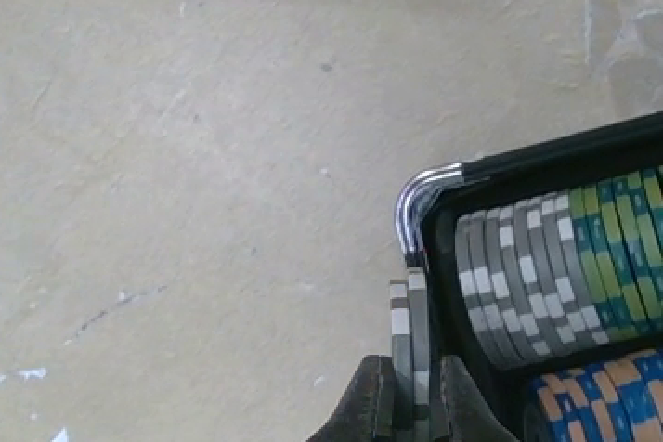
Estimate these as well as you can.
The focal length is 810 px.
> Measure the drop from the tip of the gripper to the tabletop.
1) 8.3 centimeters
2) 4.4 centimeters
1
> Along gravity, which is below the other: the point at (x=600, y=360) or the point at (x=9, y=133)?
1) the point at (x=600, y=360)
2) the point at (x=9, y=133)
2
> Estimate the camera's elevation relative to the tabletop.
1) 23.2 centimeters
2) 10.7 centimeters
1
